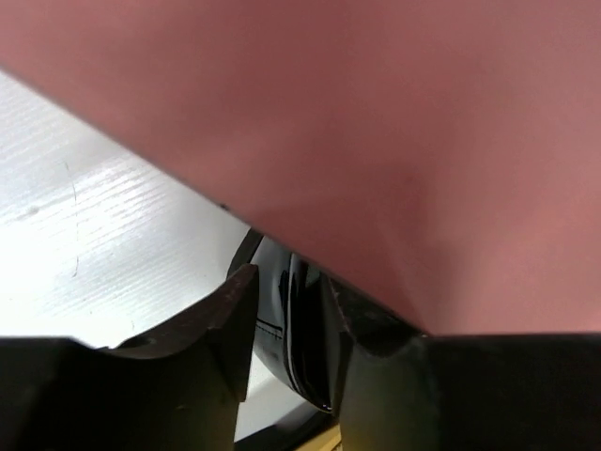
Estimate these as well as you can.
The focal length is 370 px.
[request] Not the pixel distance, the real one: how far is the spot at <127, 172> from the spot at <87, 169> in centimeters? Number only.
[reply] 2.1
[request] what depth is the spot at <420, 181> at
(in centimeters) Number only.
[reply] 6.5
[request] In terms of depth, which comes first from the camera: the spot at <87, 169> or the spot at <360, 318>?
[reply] spot at <360, 318>
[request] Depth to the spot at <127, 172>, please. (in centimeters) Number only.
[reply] 22.0
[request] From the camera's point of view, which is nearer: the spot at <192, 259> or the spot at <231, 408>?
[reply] spot at <231, 408>
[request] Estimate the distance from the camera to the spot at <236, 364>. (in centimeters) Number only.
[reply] 10.7
